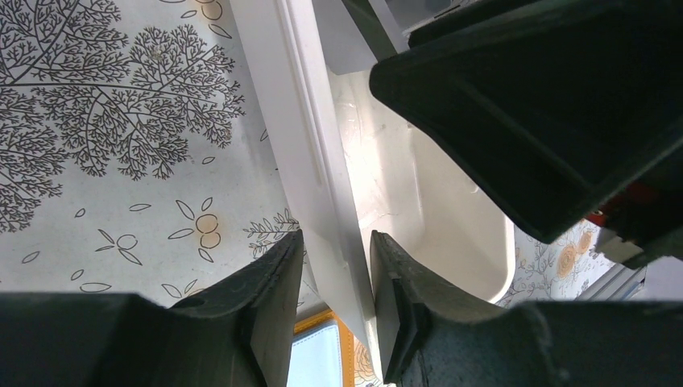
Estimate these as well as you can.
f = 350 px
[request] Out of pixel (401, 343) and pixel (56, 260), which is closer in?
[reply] pixel (401, 343)
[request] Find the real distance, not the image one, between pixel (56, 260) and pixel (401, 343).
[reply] about 13.0 cm
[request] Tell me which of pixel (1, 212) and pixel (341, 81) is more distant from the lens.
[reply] pixel (341, 81)
